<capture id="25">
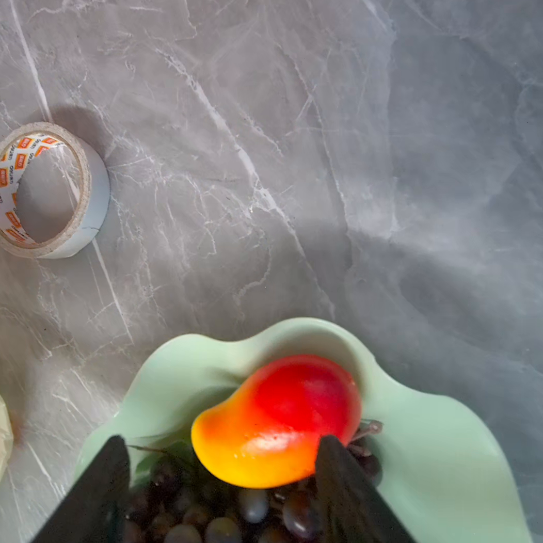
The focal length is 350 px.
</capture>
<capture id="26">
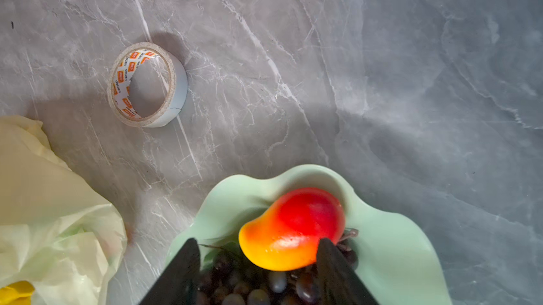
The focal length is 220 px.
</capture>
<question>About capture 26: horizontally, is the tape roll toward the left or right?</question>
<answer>left</answer>
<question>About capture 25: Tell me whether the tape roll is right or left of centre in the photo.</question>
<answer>left</answer>
